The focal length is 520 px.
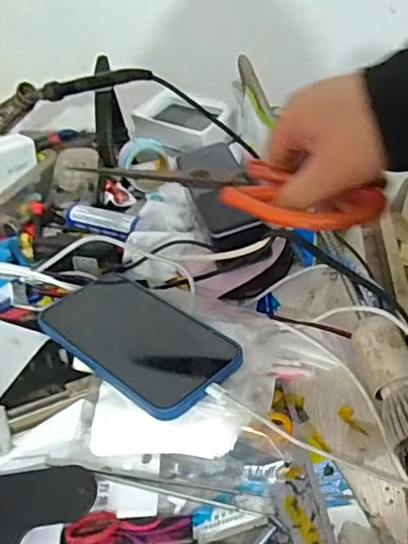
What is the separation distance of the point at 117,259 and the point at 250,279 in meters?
0.125

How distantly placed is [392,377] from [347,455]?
64 mm

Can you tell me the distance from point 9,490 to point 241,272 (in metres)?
0.254

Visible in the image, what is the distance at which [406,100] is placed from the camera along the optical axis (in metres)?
0.325

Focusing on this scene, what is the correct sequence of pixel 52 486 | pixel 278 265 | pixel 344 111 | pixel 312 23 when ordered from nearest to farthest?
pixel 344 111
pixel 52 486
pixel 278 265
pixel 312 23

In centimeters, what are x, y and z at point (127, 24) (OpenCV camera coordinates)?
(-11.0, -37.8, 89.7)

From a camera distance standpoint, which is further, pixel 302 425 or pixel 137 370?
pixel 137 370

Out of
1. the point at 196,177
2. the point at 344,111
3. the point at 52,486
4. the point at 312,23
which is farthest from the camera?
the point at 312,23

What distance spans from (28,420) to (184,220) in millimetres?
234

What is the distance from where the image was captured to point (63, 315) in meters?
0.525

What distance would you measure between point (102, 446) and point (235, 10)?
2.311 feet

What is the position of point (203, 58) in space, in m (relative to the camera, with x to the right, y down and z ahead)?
(0.006, -0.342, 0.913)

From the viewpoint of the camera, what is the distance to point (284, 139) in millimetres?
351

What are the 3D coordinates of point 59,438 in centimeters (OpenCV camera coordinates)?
(-10.2, 12.0, 37.9)

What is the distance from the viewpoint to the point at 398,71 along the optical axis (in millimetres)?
320

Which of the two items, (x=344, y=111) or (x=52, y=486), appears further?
(x=52, y=486)

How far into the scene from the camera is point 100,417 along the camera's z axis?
0.375 m

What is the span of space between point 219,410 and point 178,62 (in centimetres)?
72.1

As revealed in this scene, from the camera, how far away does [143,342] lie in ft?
1.720

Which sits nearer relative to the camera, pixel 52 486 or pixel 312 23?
pixel 52 486

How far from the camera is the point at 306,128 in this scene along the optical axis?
32.6cm

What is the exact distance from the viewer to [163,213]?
0.522 meters

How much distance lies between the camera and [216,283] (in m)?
0.481
